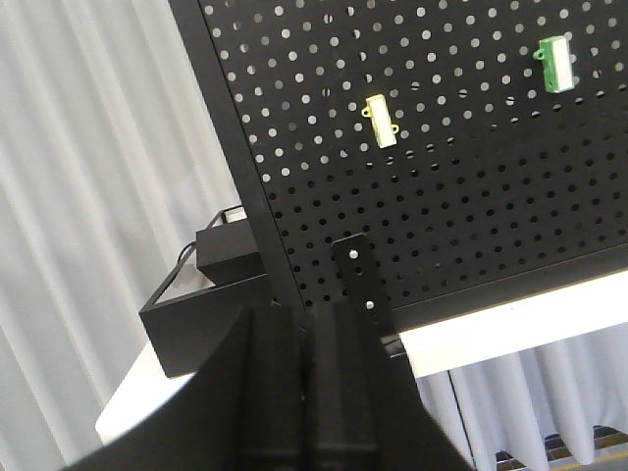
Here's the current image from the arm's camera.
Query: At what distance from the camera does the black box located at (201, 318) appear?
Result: 44.0 cm
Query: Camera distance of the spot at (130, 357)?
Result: 123.8 cm
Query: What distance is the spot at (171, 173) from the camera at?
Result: 111.9 cm
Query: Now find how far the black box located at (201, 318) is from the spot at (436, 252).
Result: 21.4 cm
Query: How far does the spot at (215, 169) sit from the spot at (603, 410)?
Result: 115.5 cm
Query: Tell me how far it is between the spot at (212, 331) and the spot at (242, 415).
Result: 38.4 cm
